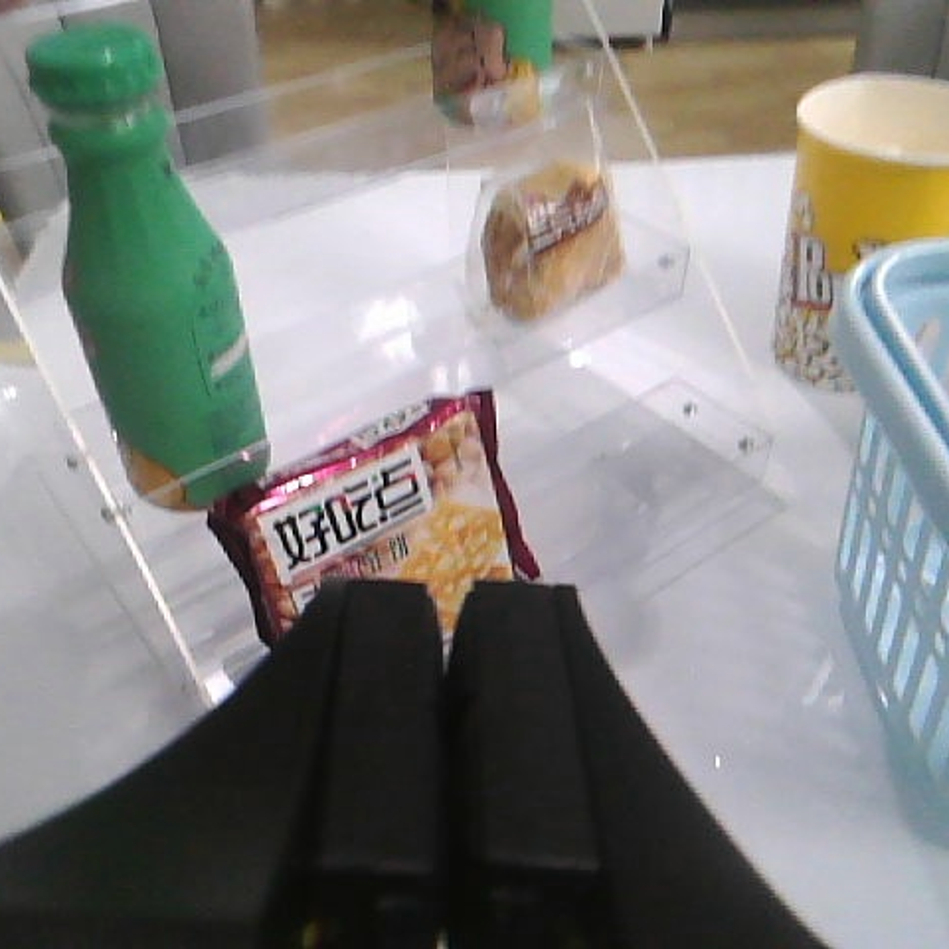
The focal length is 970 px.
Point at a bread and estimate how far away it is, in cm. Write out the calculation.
Pixel: (552, 228)
Edge pixels: (485, 270), (611, 207)
Size in the image = sqrt((611 - 485)**2 + (270 - 207)**2) = 141 px
True size ~ 7.5 cm
Depth = focal length * true size / size in the image = 970 * 7.5 / 141 = 51.6 cm
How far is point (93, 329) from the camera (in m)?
0.38
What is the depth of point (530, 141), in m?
0.54
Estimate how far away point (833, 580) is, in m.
0.53
